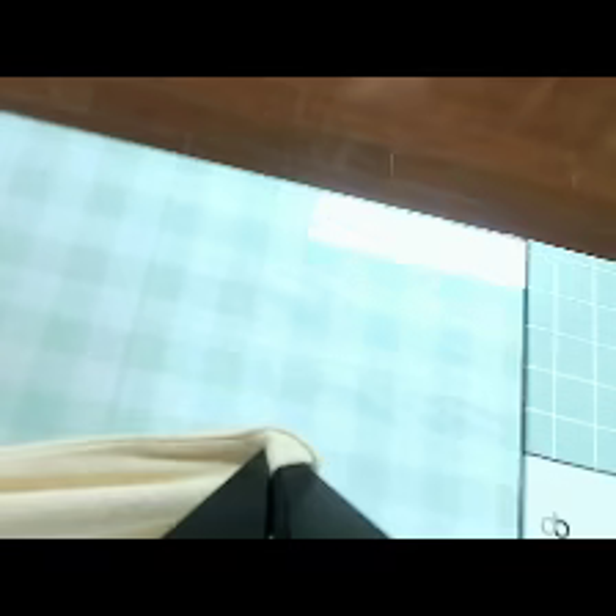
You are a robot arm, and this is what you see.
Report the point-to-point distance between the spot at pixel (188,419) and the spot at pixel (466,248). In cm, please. 38.9 cm
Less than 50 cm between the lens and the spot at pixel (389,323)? No
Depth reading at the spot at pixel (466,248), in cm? 75.1 cm
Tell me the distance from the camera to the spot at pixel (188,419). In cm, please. 61.5 cm
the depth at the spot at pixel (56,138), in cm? 70.8 cm
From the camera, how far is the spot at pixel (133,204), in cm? 69.5 cm
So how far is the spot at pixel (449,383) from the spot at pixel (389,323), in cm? 9.2 cm
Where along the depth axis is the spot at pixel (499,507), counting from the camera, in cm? 64.6 cm
